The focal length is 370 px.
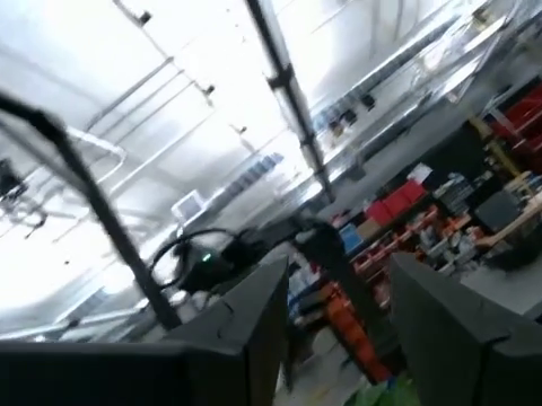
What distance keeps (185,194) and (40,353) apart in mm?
4208

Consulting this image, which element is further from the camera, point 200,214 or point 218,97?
point 200,214

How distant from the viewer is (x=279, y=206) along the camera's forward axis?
187.78 inches

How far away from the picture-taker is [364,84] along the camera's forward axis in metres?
4.018

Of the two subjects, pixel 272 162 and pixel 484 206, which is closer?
pixel 484 206

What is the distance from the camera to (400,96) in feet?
14.765

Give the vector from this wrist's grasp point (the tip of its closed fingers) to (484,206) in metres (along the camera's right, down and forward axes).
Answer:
(1.279, 0.005, 2.001)

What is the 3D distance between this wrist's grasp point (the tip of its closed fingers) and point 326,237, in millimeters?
676

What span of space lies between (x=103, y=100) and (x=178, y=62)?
0.582 meters

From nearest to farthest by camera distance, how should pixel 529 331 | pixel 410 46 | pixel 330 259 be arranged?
pixel 529 331 → pixel 330 259 → pixel 410 46

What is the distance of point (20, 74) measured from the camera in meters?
2.169

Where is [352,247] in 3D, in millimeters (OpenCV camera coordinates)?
(536, 291, 2344)

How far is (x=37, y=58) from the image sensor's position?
7.010 feet

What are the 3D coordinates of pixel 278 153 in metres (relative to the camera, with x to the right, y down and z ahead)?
(0.094, -0.571, 4.278)

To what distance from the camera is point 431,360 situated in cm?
7.4

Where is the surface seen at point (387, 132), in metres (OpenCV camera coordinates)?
(1.507, -0.907, 4.596)

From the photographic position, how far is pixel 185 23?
2.416 meters

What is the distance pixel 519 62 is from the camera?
423.8 centimetres

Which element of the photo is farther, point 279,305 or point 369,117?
point 369,117

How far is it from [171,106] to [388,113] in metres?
2.791

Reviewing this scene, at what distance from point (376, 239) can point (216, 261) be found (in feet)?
6.528

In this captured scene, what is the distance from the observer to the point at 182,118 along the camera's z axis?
3150mm

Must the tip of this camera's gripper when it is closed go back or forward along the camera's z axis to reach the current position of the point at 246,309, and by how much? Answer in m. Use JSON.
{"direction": "back", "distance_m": 0.038}

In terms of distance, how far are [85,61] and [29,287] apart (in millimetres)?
2291

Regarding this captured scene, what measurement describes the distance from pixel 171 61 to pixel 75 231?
1812 millimetres

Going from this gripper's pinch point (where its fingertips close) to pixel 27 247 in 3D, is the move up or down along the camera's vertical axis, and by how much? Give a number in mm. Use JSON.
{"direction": "down", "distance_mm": 350}

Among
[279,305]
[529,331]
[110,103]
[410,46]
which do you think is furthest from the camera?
[410,46]
